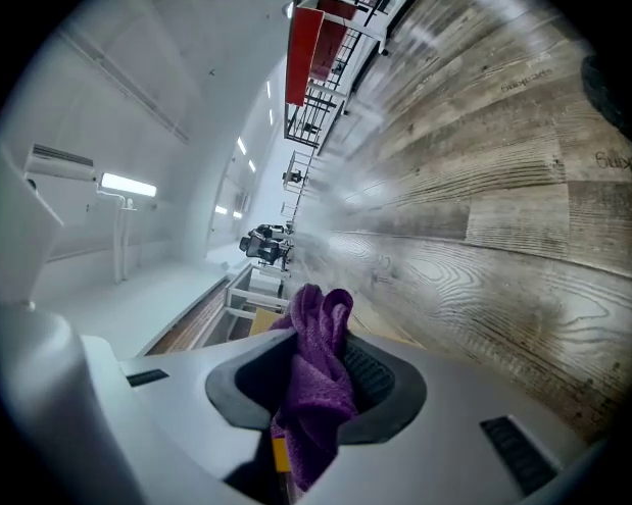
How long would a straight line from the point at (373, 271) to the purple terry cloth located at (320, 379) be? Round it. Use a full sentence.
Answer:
The distance from the point at (373, 271) to the purple terry cloth located at (320, 379) is 0.4 m.
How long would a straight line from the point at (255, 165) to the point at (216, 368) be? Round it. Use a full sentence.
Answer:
The distance from the point at (255, 165) to the point at (216, 368) is 5.5 m.
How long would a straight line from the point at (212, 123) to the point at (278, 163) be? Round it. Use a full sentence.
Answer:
The distance from the point at (212, 123) to the point at (278, 163) is 2.3 m.
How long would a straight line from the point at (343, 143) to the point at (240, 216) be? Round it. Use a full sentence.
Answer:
The distance from the point at (343, 143) to the point at (240, 216) is 4.3 m.
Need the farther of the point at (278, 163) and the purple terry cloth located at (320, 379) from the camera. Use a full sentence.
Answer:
When the point at (278, 163) and the purple terry cloth located at (320, 379) are compared by camera distance, the farther is the point at (278, 163).
